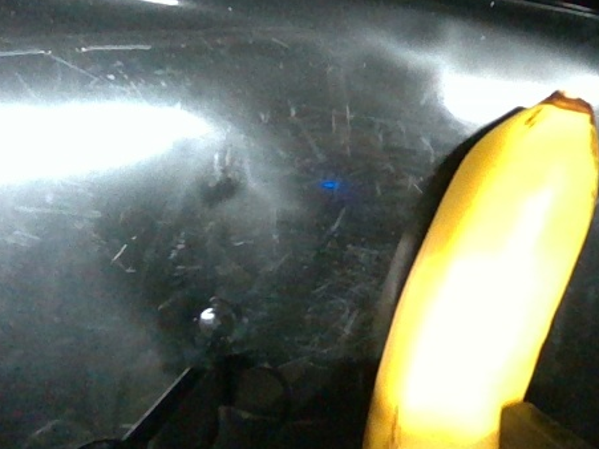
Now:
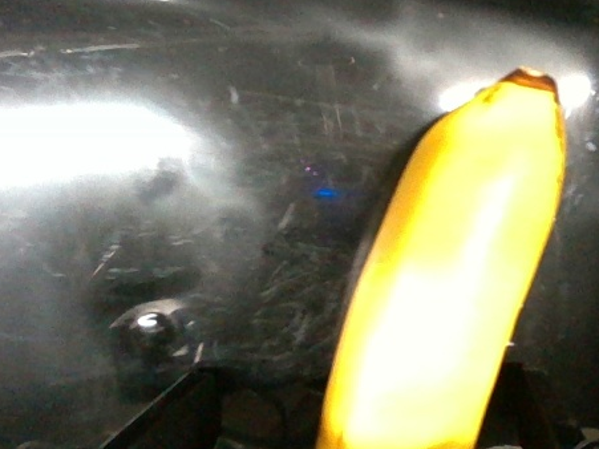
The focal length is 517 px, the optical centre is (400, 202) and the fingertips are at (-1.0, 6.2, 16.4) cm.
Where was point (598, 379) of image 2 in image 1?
out of view
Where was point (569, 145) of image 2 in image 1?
out of view
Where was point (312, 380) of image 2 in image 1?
[357, 371]
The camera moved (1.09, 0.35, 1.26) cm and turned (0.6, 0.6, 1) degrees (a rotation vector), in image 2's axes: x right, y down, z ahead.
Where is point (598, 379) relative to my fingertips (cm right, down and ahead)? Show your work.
In image 1: out of view, so can't triangulate
Depth by eye: about 15.3 cm
Right of the camera = (x - centre x) * depth / focal length = (598 - 400) * 15.3 / 517 = 5.9 cm
Down from the camera = (y - centre y) * depth / focal length = (379 - 202) * 15.3 / 517 = 5.2 cm
From the fingertips = (right, down, depth) - fingertips = (5.9, 5.2, 15.3) - (-1.0, 6.2, 16.4) = (6.9, -1.0, -1.1) cm
Between the fingers? no
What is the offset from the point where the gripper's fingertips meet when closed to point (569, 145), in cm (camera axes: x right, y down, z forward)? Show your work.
In image 1: out of view, so can't triangulate
Depth by eye: about 14.7 cm
Right of the camera = (x - centre x) * depth / focal length = (569 - 400) * 14.7 / 517 = 4.8 cm
Down from the camera = (y - centre y) * depth / focal length = (145 - 202) * 14.7 / 517 = -1.6 cm
From the fingertips = (right, down, depth) - fingertips = (4.8, -1.6, 14.7) - (-1.0, 6.2, 16.4) = (5.8, -7.8, -1.7) cm
Between the fingers? no
